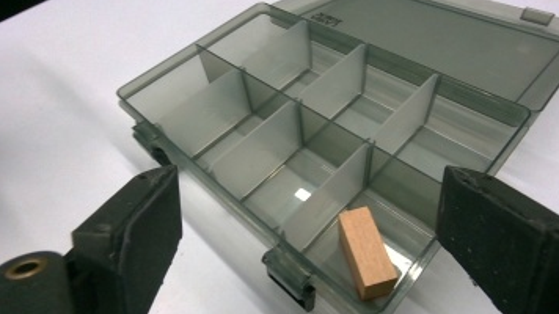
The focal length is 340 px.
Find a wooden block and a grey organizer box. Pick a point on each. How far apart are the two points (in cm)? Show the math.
Wooden block: pixel (371, 264), depth ≈ 14.3 cm
Grey organizer box: pixel (382, 105), depth ≈ 23.1 cm
Gap in the image plane ≈ 8.7 cm
Depth gap = 23.1 - 14.3 = 8.8 cm
Straight-line distance = √(gap in the image plane² + depth gap²) = √(8.7² + 8.8²) = 12.4 cm
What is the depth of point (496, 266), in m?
0.073
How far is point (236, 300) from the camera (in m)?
0.166
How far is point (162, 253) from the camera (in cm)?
8.0
